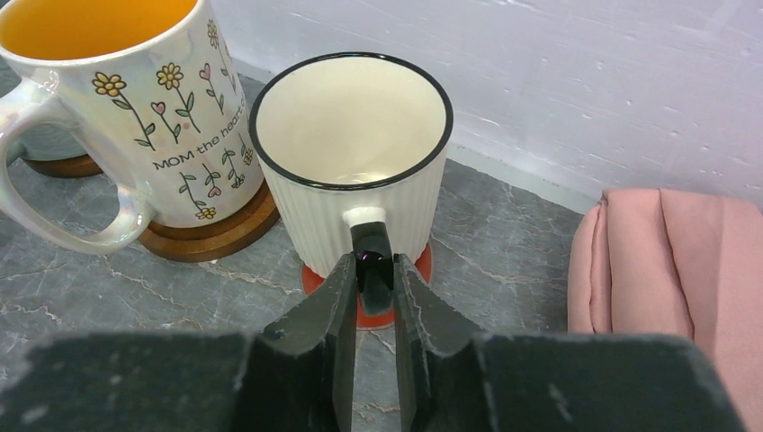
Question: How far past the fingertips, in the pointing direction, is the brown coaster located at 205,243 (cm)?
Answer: roughly 5.5 centimeters

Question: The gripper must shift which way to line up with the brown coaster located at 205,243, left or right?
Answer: left

